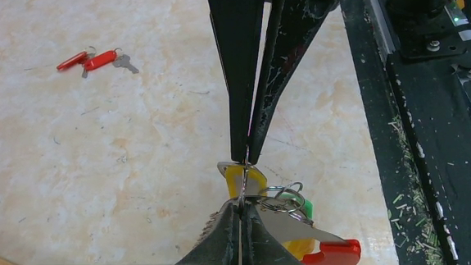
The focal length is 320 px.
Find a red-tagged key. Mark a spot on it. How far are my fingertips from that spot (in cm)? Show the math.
Where the fingertips would meet: pixel (242, 213), depth ≈ 14.9 cm
Red-tagged key: pixel (107, 57), depth ≈ 45.6 cm
Ahead = object depth - fingertip depth = 45.6 - 14.9 = 30.7 cm
Right of the fingertips ≈ -19.1 cm
Down from the fingertips ≈ -18.4 cm
Total distance = sqrt(ahead^2 + right^2 + down^2) = sqrt(30.7^2 + (-19.1)^2 + (-18.4)^2) = 40.6 cm
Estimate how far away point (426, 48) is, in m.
0.369
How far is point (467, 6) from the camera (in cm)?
38.2
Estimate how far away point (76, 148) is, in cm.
37.3
